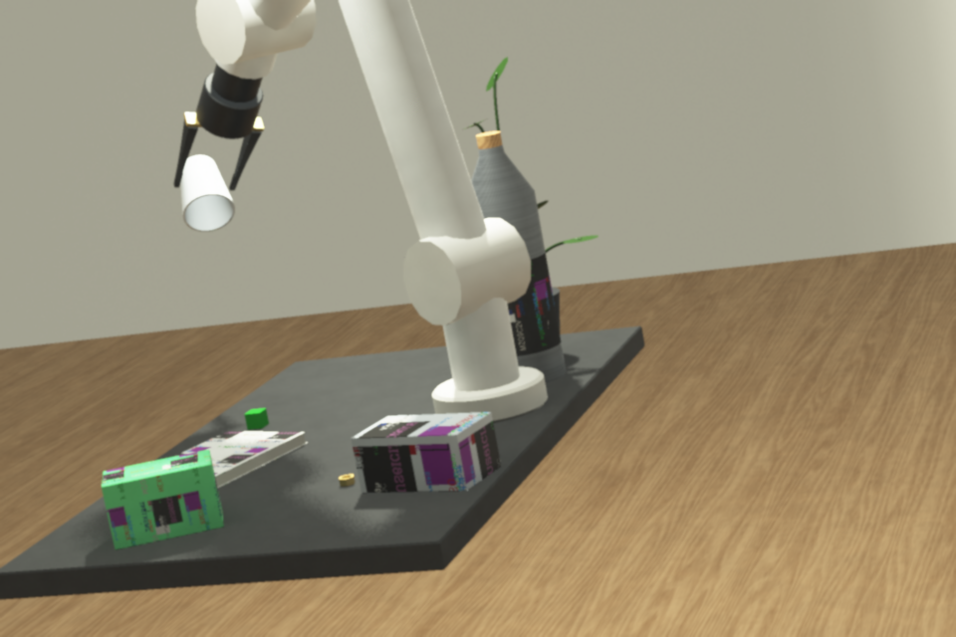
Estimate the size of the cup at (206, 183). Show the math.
Actual size: about 10.1 cm
Opposite edges: (204, 157), (210, 231)
Size in the image = sqrt((210 - 204)^2 + (231 - 157)^2) = 74 px
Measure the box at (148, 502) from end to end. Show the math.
Actual size: about 11.7 cm
Opposite edges: (107, 511), (217, 488)
Size in the image = sqrt((217 - 107)^2 + (511 - 488)^2) = 112 px
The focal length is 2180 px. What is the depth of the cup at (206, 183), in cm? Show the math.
Depth = focal length * actual size / size in the image = 2180 * 10.1 / 74 = 297.5 cm
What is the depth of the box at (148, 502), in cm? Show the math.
Depth = focal length * actual size / size in the image = 2180 * 11.7 / 112 = 227.7 cm
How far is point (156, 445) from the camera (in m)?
6.099
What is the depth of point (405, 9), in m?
2.538
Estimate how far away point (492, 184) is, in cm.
264.2
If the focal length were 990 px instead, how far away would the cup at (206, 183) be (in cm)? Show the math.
Depth = focal length * actual size / size in the image = 990 * 10.1 / 74 = 135.1 cm
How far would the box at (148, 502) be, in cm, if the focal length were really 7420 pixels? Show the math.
Depth = focal length * actual size / size in the image = 7420 * 11.7 / 112 = 775.1 cm
